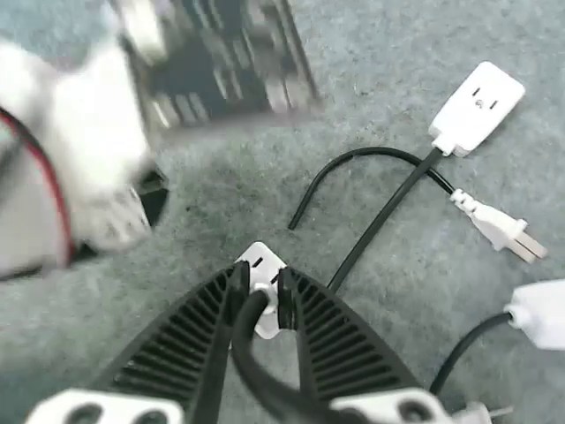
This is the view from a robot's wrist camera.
Let me check the distance from pixel (467,67) to the loose plug at pixel (508,233). around 4.6 in
Which is the closer of the two, pixel (535,195) or the loose plug at pixel (508,233)? the loose plug at pixel (508,233)
I want to know how far the outlet socket at pixel (477,106) is from pixel (482,318). around 4.6 in
Let me know how far beyond pixel (335,279) pixel (467,67) sits along the viewing direction. around 1.8 in
Give the 3D distance separating pixel (293,214) and pixel (303,236). around 0.5 in
Give me the range from the camera to the outlet socket at pixel (477,106). around 8.8 in
depth of pixel (482,318) around 8.4 in
What is the depth value of pixel (303,236)? around 8.7 in
